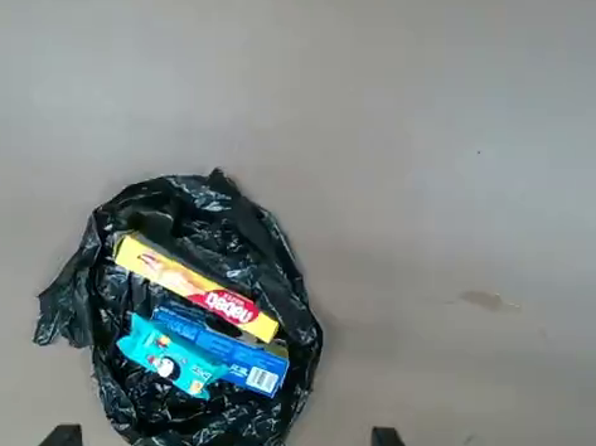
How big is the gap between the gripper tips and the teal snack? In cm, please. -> 42.6 centimetres
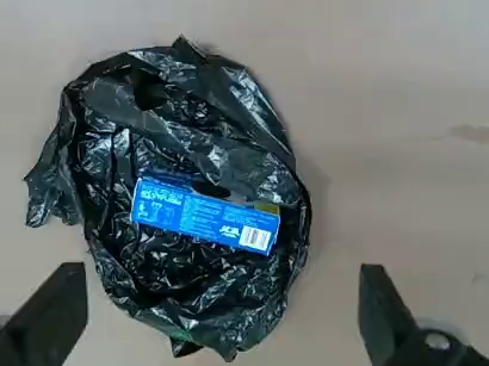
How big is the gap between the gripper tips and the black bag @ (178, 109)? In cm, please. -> 36.3 centimetres
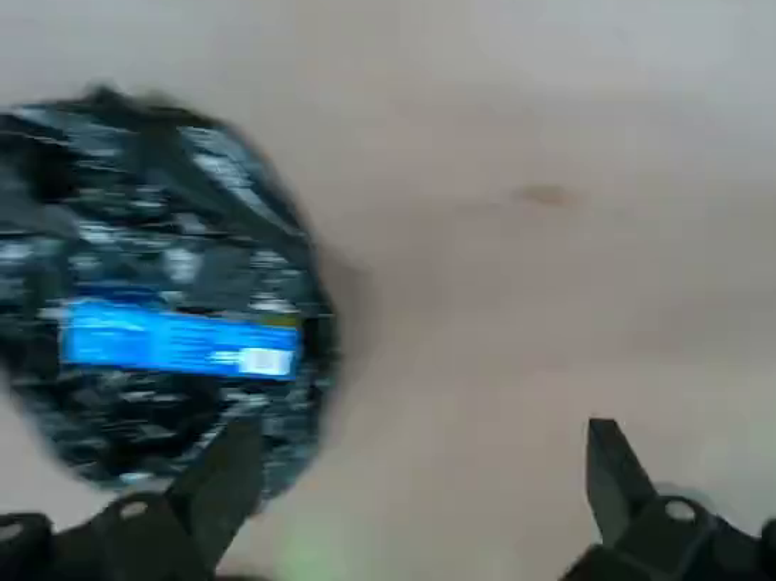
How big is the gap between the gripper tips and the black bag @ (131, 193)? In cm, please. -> 34.4 centimetres
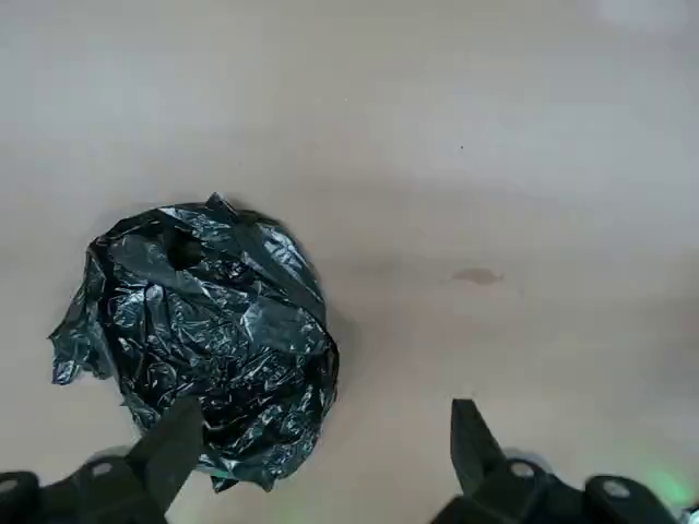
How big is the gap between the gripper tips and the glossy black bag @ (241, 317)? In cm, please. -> 32.1 centimetres
